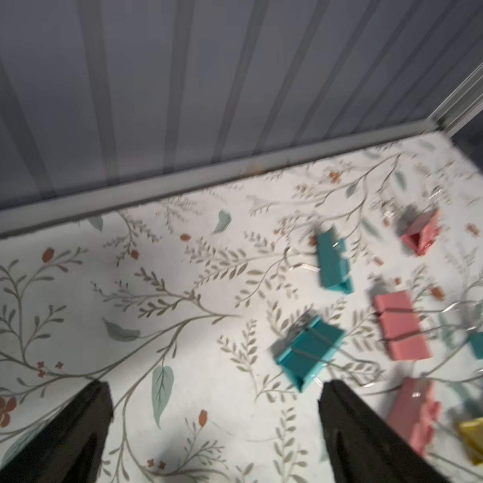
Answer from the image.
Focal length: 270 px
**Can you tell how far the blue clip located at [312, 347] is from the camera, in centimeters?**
About 19.4 centimeters.

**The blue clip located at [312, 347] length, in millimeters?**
About 50 millimeters.

